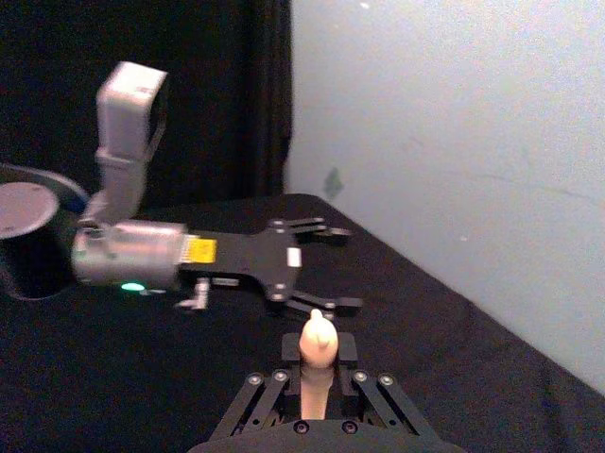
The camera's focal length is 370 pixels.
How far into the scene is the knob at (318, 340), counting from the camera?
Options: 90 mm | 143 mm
143 mm
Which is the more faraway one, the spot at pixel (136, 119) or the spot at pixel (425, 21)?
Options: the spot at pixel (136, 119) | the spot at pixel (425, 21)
the spot at pixel (425, 21)
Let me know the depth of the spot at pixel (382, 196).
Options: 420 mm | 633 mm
633 mm
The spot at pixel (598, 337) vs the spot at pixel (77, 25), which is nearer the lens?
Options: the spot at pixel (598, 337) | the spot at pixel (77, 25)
the spot at pixel (598, 337)
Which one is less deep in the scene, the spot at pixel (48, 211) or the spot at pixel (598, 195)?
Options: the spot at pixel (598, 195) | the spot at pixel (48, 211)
the spot at pixel (48, 211)
